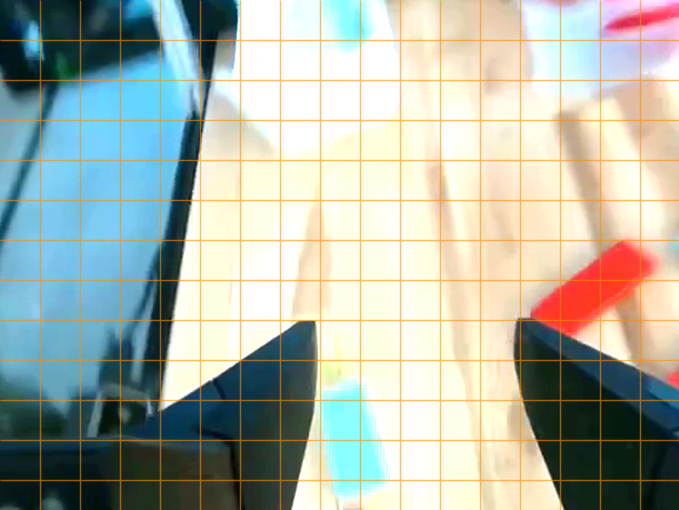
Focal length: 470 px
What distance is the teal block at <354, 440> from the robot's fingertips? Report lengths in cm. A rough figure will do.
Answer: It's 19 cm.
